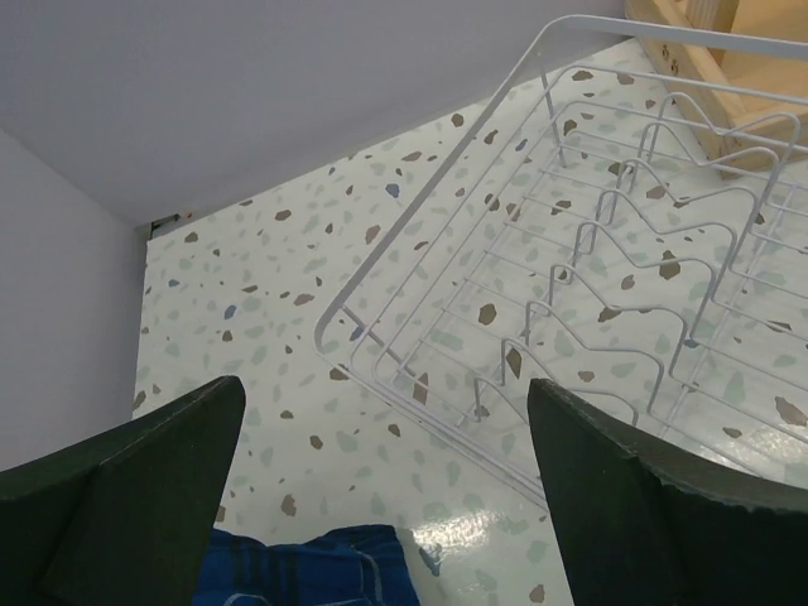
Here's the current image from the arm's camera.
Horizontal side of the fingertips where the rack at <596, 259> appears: right
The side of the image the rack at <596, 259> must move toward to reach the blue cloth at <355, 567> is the left.
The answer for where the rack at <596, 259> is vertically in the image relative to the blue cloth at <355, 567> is up.
